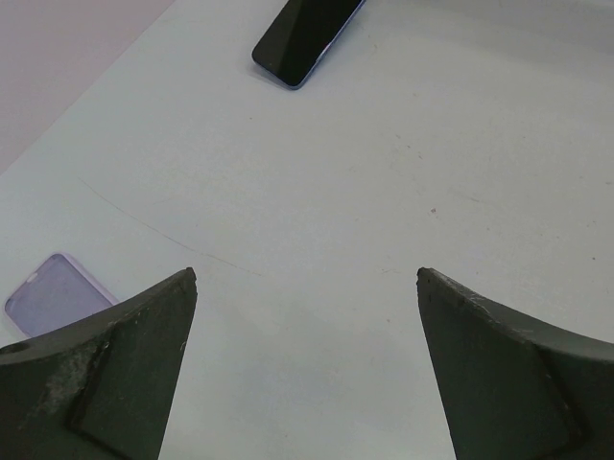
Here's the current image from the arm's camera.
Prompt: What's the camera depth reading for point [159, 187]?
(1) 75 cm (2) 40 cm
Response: 2

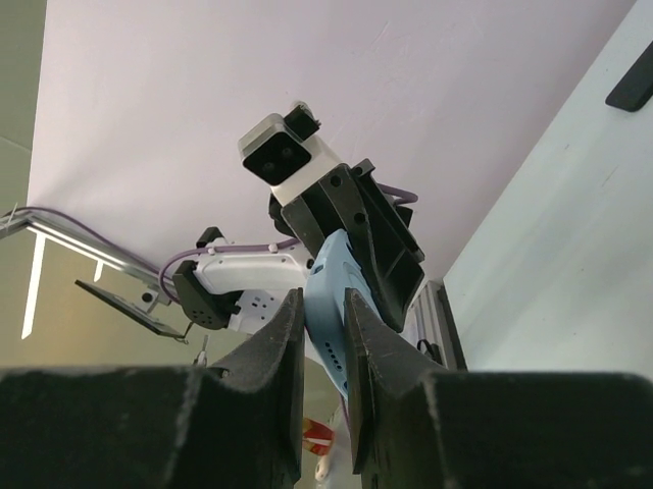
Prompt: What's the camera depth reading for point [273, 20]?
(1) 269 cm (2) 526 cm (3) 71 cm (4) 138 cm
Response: 3

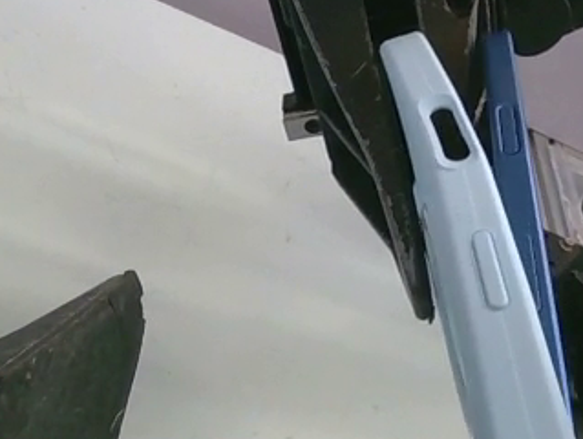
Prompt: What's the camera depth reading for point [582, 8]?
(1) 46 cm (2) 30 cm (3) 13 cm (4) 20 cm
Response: 2

